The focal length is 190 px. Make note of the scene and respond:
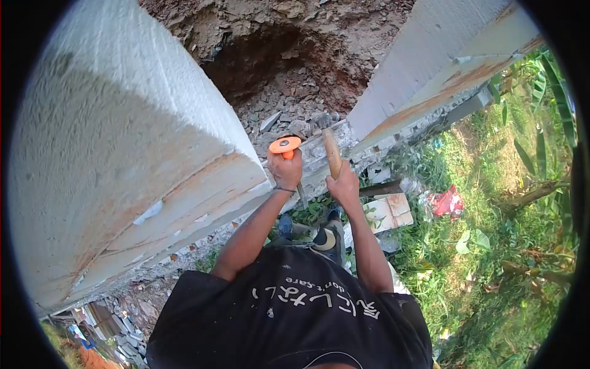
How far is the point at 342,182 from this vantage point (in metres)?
0.47

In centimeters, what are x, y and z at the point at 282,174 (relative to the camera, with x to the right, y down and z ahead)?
(-3.7, -3.6, 44.9)

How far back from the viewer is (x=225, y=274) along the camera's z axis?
0.968 feet

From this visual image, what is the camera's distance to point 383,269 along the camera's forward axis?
389 millimetres

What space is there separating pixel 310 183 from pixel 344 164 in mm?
157

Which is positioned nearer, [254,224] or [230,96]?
[254,224]

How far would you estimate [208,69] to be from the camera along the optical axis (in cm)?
55.6

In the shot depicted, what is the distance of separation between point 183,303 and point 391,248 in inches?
56.87

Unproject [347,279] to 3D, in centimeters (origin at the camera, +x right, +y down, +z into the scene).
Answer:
(10.4, 18.8, 35.5)

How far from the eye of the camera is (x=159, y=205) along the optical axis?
5.10 inches

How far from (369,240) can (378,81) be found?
0.34 m

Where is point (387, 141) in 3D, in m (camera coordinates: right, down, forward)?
(0.321, -0.171, 0.605)

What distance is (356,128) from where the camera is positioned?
0.45 m

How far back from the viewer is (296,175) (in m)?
0.46

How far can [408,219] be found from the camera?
48.87 inches

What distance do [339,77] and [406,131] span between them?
334 millimetres

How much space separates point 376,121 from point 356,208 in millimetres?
210

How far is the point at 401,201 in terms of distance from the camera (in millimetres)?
1299

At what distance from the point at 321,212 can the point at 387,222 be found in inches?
20.34
